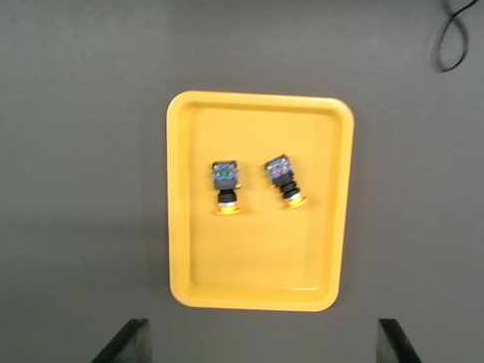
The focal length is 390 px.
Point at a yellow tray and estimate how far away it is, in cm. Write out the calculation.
Position in the image: (266, 257)
Edge pixels: (251, 308), (261, 95)
Apparent size = sqrt((261 - 251)^2 + (308 - 95)^2) = 213 px
Real size: about 33.5 cm
Distance from the camera = focal length * real size / apparent size = 390 * 33.5 / 213 = 61.3 cm
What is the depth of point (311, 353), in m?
0.68
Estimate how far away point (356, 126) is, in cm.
58.4
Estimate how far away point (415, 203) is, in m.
0.61
